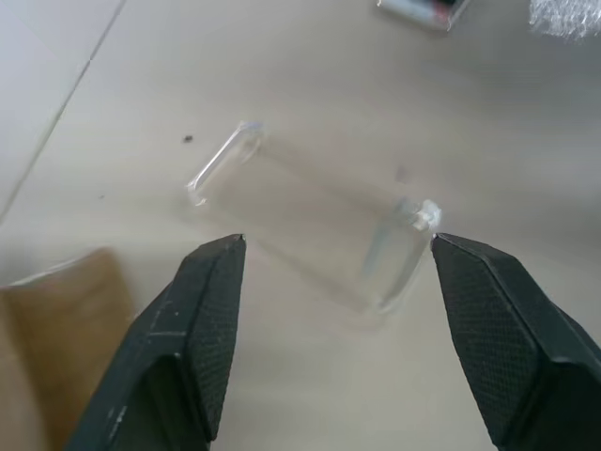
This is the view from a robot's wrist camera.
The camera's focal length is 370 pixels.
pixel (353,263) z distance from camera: 183 mm.
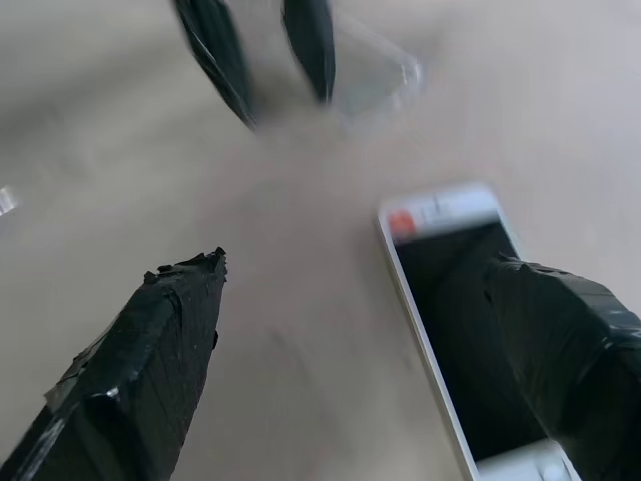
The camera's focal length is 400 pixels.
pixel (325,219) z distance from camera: 166 mm.
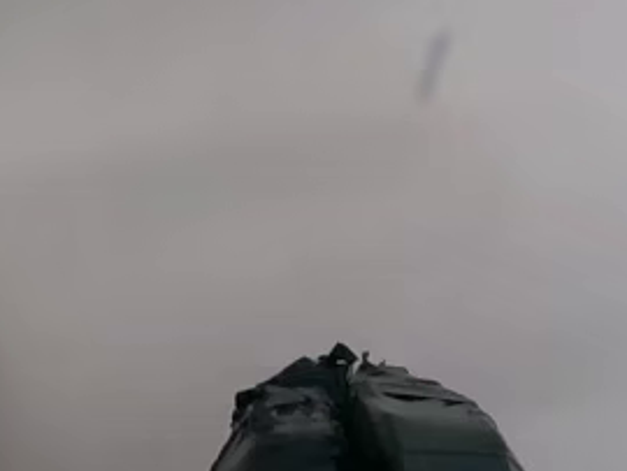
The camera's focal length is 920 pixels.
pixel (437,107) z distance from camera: 165 mm.
